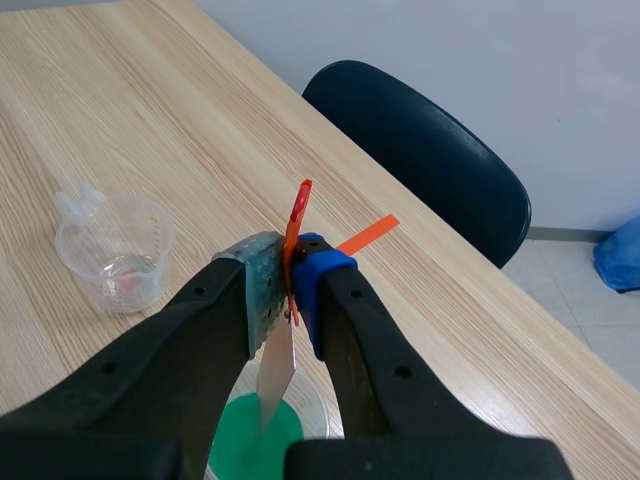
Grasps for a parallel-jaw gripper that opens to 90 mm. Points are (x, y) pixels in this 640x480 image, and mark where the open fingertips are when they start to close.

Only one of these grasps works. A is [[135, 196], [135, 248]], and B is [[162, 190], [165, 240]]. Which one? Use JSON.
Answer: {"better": "A", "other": "finger_hits_object"}

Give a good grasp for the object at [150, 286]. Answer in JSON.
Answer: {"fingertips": [[51, 253], [95, 251]]}

